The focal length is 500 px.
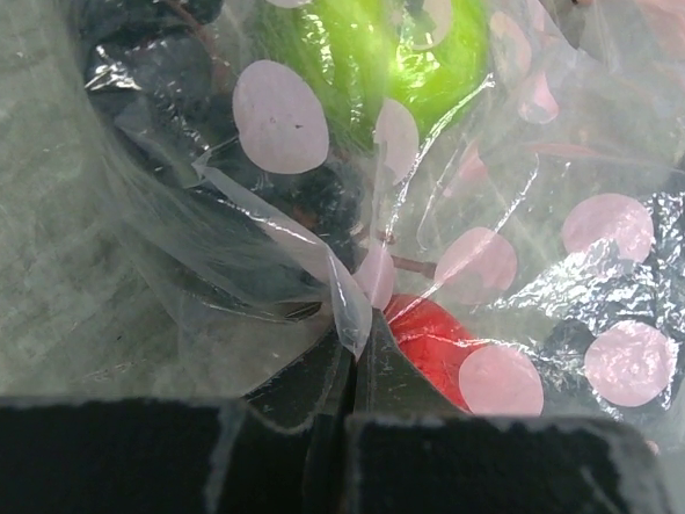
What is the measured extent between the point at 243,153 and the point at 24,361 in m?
0.087

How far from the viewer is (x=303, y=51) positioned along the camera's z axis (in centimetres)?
15.0

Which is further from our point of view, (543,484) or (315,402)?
(315,402)

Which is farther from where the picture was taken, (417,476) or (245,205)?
(245,205)

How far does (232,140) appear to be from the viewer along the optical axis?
5.98 inches

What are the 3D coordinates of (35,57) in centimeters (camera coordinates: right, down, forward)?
(-9.2, -6.0, 15.7)

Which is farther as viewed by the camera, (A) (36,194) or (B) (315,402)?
(A) (36,194)

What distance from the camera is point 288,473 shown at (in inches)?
1.90

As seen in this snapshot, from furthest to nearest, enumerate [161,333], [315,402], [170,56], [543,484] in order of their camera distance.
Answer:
[161,333]
[170,56]
[315,402]
[543,484]

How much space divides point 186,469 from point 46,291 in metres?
0.144

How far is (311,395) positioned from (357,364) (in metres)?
0.017

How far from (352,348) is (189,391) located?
88mm

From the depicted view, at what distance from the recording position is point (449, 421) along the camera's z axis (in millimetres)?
33

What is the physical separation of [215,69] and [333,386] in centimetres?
10.6

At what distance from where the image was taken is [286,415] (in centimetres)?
7.2

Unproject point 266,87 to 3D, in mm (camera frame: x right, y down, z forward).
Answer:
(-22, -50, 151)

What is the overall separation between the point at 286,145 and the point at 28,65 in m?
0.080

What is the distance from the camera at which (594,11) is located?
0.297m

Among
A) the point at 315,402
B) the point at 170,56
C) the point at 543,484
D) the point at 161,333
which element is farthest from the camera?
the point at 161,333

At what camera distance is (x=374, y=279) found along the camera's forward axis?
0.164 metres

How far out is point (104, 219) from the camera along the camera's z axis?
0.163m

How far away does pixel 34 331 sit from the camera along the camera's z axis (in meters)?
0.152

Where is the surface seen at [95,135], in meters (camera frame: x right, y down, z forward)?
(-0.077, -0.038, 0.162)
